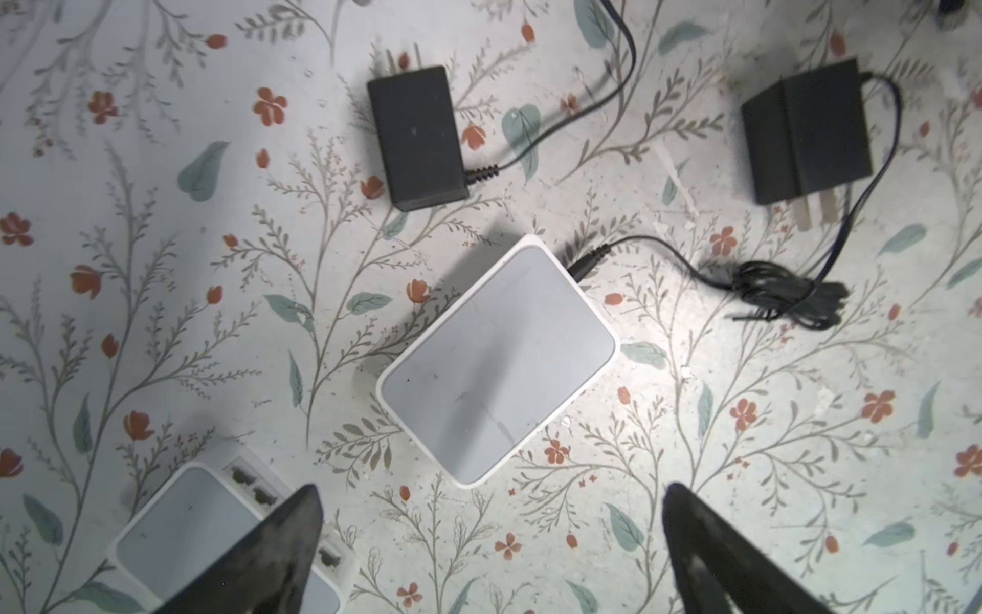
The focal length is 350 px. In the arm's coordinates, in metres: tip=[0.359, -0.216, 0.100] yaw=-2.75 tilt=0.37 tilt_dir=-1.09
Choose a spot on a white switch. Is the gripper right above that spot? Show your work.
White switch: pixel (498, 362)
Where the gripper would land: (492, 407)
Error right in the image ~ 0.003 m
Error up in the image ~ 0.020 m
Image right, in the arm's axes = (cos(yaw), sin(yaw)) = (cos(-2.75), sin(-2.75)) = (-0.924, -0.382)
Image up, in the arm's axes = (-sin(yaw), cos(yaw)) = (0.382, -0.924)
Move = error right * image right + error up * image up = 0.003 * (-0.924, -0.382) + 0.020 * (0.382, -0.924) = (0.005, -0.020) m
New position = tip + move = (0.359, -0.216) + (0.005, -0.020) = (0.364, -0.236) m
Length of the move = sqrt(0.005**2 + (-0.020)**2) = 0.021 m
Lined up (within 0.02 m)? 0.021 >= 0.02, so no
